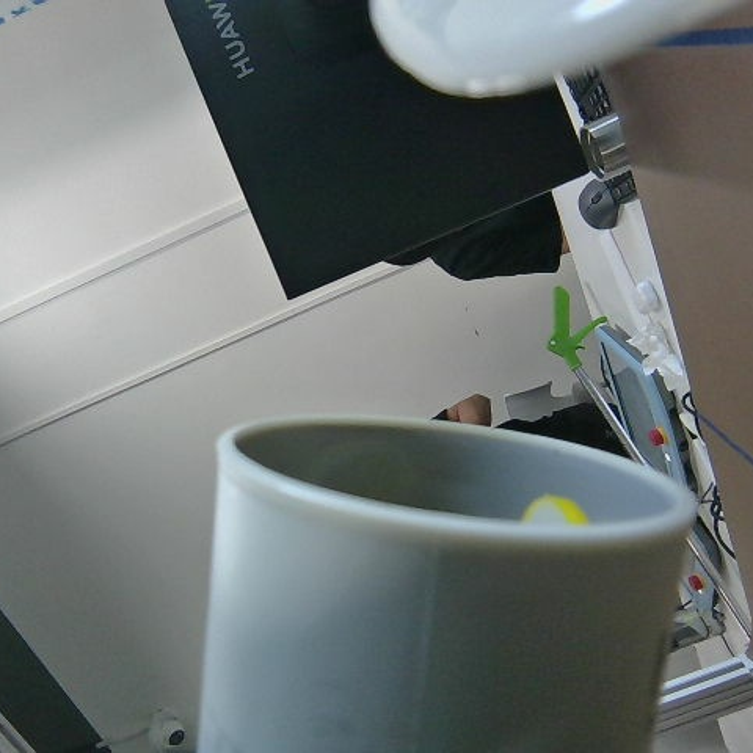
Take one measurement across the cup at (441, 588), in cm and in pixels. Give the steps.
Physical size: about 7.8 cm
Edges: (211, 583), (677, 594)
Apparent size = sqrt((677 - 211)^2 + (594 - 583)^2) = 466 px
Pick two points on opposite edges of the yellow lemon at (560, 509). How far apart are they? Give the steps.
Physical size: about 1.1 cm
Edges: (528, 507), (583, 511)
Apparent size = sqrt((583 - 528)^2 + (511 - 507)^2) = 55 px
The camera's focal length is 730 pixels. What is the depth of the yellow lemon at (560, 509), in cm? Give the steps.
Depth = focal length * physical size / apparent size = 730 * 1.1 / 55 = 14.6 cm
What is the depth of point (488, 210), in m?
0.70
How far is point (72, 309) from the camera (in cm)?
271.9
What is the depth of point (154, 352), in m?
2.77
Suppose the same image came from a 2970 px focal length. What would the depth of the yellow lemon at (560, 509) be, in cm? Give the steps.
Depth = focal length * physical size / apparent size = 2970 * 1.1 / 55 = 59.4 cm
